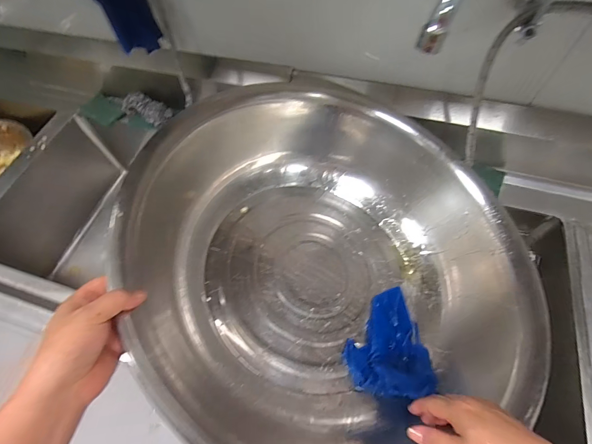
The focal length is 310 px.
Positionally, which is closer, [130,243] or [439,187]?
[130,243]

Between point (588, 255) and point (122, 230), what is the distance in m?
0.75

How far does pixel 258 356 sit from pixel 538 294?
429 millimetres

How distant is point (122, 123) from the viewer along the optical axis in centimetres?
81.4

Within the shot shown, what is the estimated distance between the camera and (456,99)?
0.68m

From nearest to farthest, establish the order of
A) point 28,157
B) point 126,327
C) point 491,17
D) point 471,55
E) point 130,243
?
point 126,327 < point 130,243 < point 491,17 < point 471,55 < point 28,157

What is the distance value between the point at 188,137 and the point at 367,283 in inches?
15.76

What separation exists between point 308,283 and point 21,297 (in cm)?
56.1

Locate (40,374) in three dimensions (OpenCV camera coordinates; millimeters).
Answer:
(-194, 116, 237)

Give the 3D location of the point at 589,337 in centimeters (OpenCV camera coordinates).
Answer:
(46.7, 18.4, 49.5)

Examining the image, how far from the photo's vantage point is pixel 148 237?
386 millimetres

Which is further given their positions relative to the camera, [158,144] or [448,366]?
[448,366]

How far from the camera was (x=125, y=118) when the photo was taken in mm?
809

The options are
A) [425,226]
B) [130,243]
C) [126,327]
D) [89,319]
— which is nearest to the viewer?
[89,319]

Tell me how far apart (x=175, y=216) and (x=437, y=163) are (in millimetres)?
481

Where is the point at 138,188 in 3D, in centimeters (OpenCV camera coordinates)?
(-19.7, -4.2, 39.1)

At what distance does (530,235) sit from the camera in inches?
26.58

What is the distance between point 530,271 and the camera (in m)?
0.48

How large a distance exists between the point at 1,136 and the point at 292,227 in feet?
3.41

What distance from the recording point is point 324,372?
1.596 ft

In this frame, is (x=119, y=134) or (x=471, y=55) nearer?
(x=471, y=55)

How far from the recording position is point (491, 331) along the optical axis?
47.7cm

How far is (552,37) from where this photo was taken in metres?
0.49
